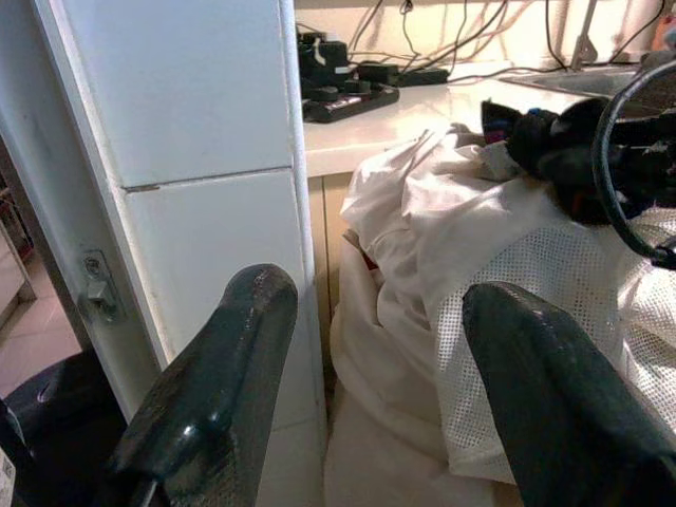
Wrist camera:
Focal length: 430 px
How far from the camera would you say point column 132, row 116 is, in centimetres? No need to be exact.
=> 24cm
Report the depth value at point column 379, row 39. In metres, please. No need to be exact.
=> 0.94m
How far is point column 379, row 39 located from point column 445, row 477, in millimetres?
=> 903mm
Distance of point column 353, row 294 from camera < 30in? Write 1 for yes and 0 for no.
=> 1
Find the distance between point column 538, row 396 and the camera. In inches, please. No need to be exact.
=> 3in
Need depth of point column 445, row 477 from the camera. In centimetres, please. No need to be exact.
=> 29cm
